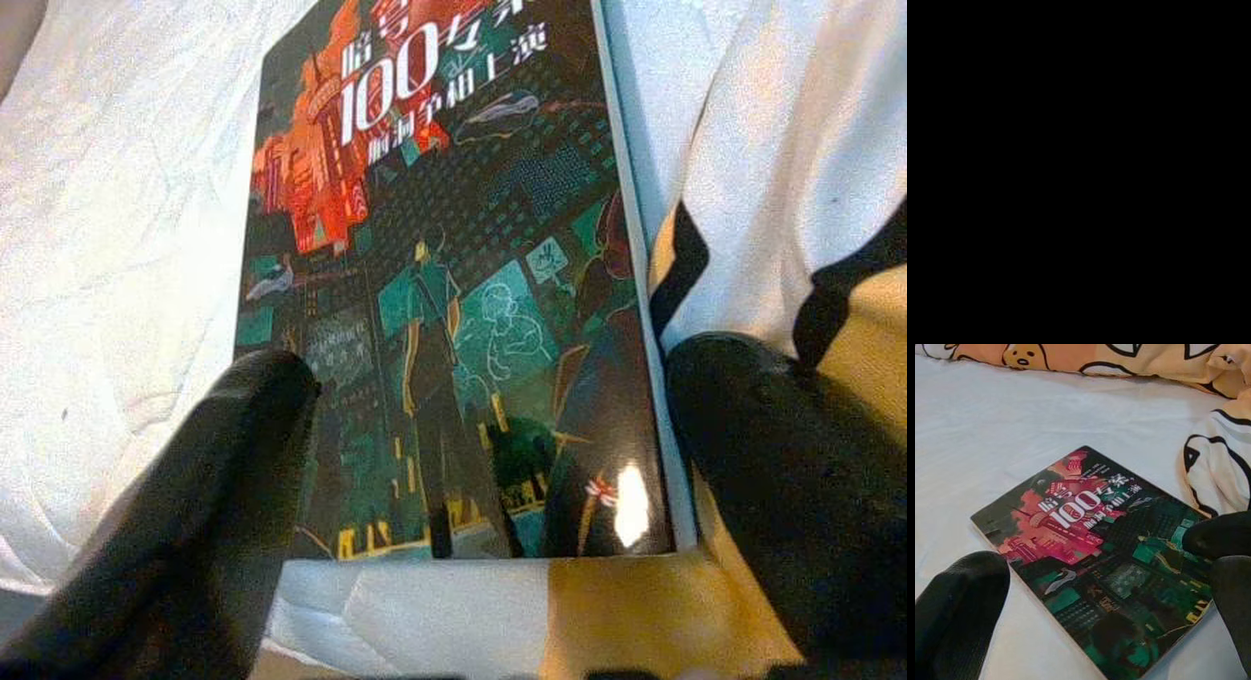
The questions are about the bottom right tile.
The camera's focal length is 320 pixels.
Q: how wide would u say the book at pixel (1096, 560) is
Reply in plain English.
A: I'd estimate 0.141 m.
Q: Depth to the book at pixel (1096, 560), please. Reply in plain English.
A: Close to 0.252 m.
